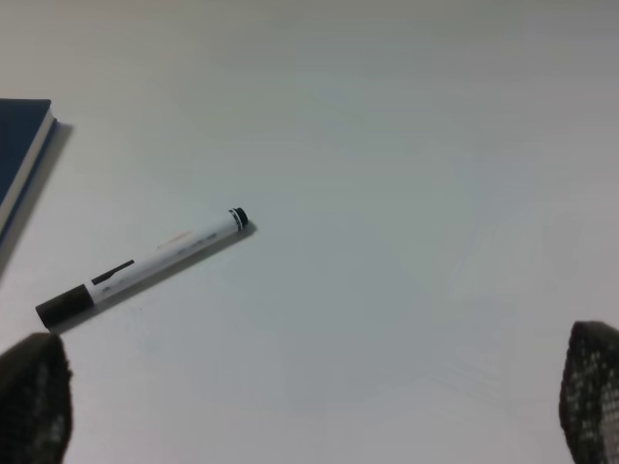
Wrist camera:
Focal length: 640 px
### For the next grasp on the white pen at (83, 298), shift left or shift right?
left

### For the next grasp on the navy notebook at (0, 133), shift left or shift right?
left

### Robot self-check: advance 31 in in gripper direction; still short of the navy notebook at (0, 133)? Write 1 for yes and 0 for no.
0

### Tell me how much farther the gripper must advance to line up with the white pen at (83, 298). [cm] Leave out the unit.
25.0

